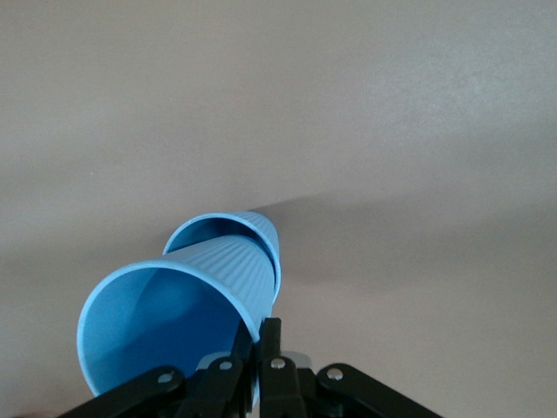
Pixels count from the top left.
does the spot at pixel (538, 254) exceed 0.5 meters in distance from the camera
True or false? False.
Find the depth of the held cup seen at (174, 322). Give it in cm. 20
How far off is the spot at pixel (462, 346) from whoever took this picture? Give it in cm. 33
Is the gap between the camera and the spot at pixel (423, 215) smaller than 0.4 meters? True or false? True.
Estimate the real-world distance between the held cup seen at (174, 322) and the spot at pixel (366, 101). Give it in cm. 24
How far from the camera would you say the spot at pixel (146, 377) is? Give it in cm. 11
